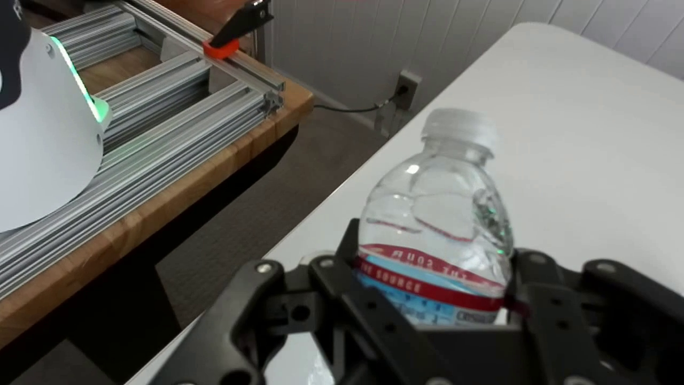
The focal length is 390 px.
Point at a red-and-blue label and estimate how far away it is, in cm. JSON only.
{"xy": [427, 280], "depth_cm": 12.1}
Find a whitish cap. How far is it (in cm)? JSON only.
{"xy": [461, 126], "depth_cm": 13.5}
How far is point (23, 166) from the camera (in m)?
0.270
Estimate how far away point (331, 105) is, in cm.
173.2
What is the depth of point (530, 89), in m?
0.504
